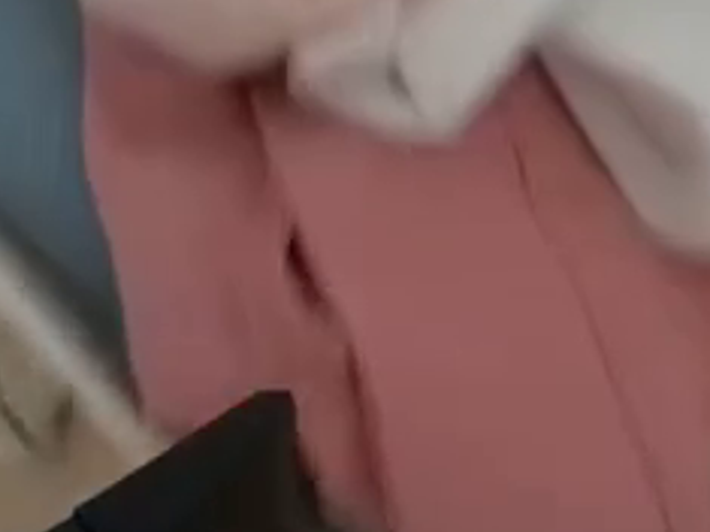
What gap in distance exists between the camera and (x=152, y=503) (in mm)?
77

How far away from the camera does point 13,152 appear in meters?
0.19

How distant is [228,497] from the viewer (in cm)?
8.0

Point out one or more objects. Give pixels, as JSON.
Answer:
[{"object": "salmon-pink garment", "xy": [472, 373]}]

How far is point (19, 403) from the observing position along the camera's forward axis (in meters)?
0.39
